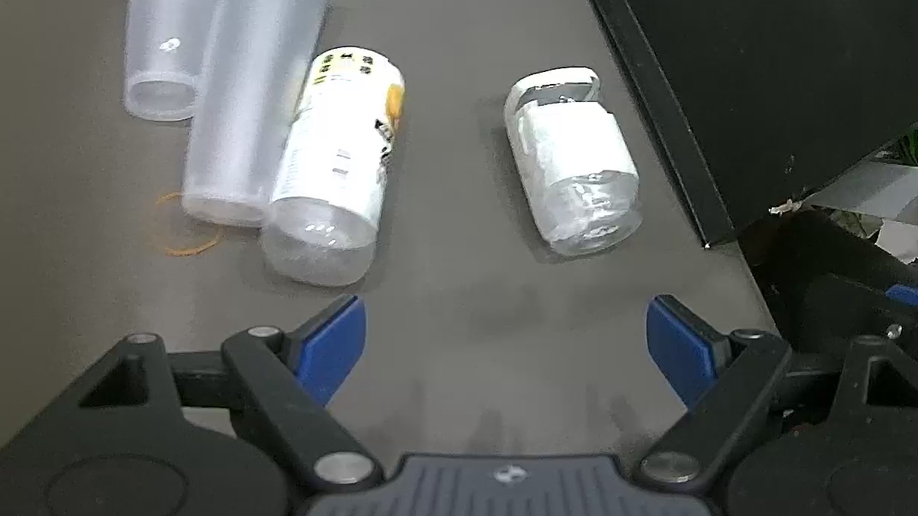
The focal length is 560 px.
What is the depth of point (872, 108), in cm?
27.6
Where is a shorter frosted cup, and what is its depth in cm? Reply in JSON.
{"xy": [172, 19], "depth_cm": 28.4}
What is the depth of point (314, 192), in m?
0.263
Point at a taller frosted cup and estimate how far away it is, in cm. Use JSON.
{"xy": [256, 76], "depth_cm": 28.3}
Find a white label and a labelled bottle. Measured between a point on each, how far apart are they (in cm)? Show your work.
White label: pixel (574, 159), depth ≈ 30.4 cm
Labelled bottle: pixel (334, 165), depth ≈ 27.3 cm
Offset in the image plane ≈ 12.3 cm
Depth offset = 30.4 − 27.3 = 3.1 cm
Total distance = √(offset in the image plane² + depth offset²) = √(12.3² + 3.1²) = 12.7 cm
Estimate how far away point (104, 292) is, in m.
0.240
